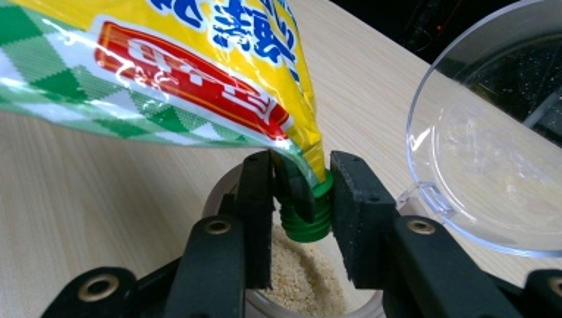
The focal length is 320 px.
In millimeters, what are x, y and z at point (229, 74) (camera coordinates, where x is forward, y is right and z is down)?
(62, -10, -17)

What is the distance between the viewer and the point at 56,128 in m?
0.239

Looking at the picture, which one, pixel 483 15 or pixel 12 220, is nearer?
pixel 12 220

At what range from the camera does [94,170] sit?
22.2 centimetres

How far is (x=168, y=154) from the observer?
249 mm

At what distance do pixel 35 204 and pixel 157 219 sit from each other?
73 mm

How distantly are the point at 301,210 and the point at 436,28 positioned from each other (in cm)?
205.3

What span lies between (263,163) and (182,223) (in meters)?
0.135

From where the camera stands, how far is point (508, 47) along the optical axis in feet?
0.376

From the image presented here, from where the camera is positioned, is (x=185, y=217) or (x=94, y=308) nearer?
(x=94, y=308)

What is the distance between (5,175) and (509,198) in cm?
27.5

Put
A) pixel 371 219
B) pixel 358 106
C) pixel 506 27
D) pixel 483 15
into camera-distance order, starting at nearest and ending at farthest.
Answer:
pixel 371 219 < pixel 506 27 < pixel 358 106 < pixel 483 15

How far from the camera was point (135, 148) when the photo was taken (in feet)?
0.806

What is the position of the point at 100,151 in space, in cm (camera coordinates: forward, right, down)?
(23.4, -13.5, -0.5)

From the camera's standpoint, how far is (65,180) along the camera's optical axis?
0.688 ft

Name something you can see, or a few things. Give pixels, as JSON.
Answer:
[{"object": "clear granule-filled jar", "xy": [308, 295]}]

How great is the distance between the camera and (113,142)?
24.4cm

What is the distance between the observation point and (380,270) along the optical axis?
8.0 centimetres
